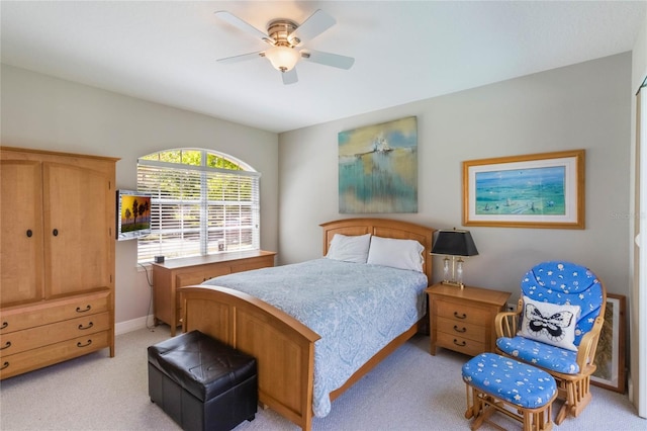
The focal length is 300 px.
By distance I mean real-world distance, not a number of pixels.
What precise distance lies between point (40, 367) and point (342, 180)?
12.2 feet

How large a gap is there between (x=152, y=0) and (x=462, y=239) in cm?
316

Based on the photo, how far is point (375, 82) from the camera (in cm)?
316

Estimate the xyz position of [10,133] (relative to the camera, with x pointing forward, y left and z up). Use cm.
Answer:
(282, 290, 76)

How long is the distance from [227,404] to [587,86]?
12.6 feet

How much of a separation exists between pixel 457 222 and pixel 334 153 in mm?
2024

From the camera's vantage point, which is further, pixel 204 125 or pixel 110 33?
pixel 204 125

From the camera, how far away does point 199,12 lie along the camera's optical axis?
6.70 feet

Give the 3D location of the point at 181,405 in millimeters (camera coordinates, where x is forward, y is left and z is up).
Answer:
(1940, 905, -1208)

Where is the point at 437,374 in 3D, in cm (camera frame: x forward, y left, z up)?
(268, -100, -140)

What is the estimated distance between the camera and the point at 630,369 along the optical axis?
7.78 feet

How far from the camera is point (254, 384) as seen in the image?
2.06 m

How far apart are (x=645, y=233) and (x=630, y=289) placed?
731 mm

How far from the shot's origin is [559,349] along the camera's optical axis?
2256mm

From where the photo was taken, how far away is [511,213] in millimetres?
3094

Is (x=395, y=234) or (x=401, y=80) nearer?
(x=401, y=80)

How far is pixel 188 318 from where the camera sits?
2.76 meters

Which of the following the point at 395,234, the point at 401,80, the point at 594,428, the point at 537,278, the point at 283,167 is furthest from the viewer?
the point at 283,167

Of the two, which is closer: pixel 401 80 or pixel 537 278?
pixel 537 278

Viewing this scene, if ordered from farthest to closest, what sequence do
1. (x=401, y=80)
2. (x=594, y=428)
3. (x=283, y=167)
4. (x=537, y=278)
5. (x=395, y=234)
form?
1. (x=283, y=167)
2. (x=395, y=234)
3. (x=401, y=80)
4. (x=537, y=278)
5. (x=594, y=428)

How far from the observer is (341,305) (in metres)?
2.23

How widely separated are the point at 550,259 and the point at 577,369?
116 centimetres

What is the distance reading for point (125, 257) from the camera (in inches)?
141
